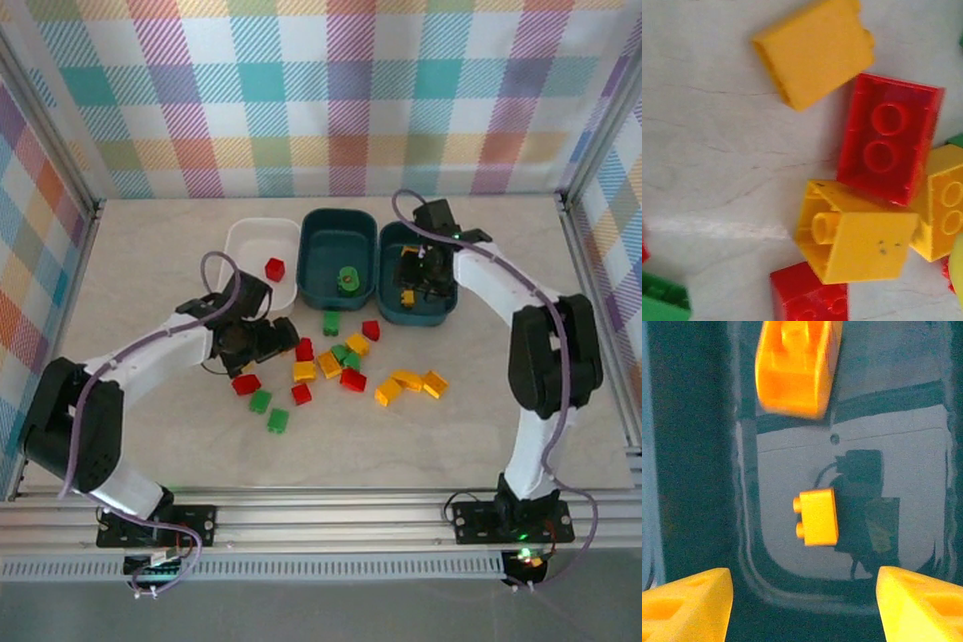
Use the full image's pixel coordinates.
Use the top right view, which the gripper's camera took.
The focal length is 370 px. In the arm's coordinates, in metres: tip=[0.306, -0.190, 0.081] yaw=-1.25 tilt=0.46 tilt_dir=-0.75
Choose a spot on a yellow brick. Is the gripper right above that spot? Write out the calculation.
Yellow brick: at (859, 239)
Spot straight below the gripper: (719, 169)
Error right in the picture ≈ 0.046 m
Error up in the picture ≈ -0.026 m
Picture right, in the arm's axes = (cos(yaw), sin(yaw)) = (cos(-1.25), sin(-1.25)) = (0.315, -0.949)
Picture up, in the arm's axes = (-sin(yaw), cos(yaw)) = (0.949, 0.315)
Move = error right × picture right + error up × picture up = 0.046 × (0.315, -0.949) + (-0.026) × (0.949, 0.315) = (-0.010, -0.052) m
New position = tip + move = (0.306, -0.190) + (-0.010, -0.052) = (0.296, -0.242) m
Length of the move = √((-0.010)² + (-0.052)²) = 0.053 m
Lined up (within 0.02 m)? 0.053 ≥ 0.02, so no
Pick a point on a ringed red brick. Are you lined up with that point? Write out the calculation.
Ringed red brick: at (889, 138)
Spot straight below the gripper: (719, 169)
Error right in the picture ≈ 0.064 m
Error up in the picture ≈ 0.011 m
Picture right, in the arm's axes = (cos(yaw), sin(yaw)) = (cos(-1.25), sin(-1.25)) = (0.315, -0.949)
Picture up, in the arm's axes = (-sin(yaw), cos(yaw)) = (0.949, 0.315)
Move = error right × picture right + error up × picture up = 0.064 × (0.315, -0.949) + 0.011 × (0.949, 0.315) = (0.031, -0.057) m
New position = tip + move = (0.306, -0.190) + (0.031, -0.057) = (0.337, -0.247) m
Length of the move = √(0.031² + (-0.057)²) = 0.065 m
Lined up (within 0.02 m)? 0.065 ≥ 0.02, so no
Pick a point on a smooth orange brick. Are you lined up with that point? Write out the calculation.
Smooth orange brick: at (813, 47)
Spot straight below the gripper: (719, 169)
Error right in the picture ≈ 0.032 m
Error up in the picture ≈ 0.048 m
Picture right, in the arm's axes = (cos(yaw), sin(yaw)) = (cos(-1.25), sin(-1.25)) = (0.315, -0.949)
Picture up, in the arm's axes = (-sin(yaw), cos(yaw)) = (0.949, 0.315)
Move = error right × picture right + error up × picture up = 0.032 × (0.315, -0.949) + 0.048 × (0.949, 0.315) = (0.056, -0.015) m
New position = tip + move = (0.306, -0.190) + (0.056, -0.015) = (0.362, -0.205) m
Length of the move = √(0.056² + (-0.015)²) = 0.058 m
Lined up (within 0.02 m)? 0.058 ≥ 0.02, so no
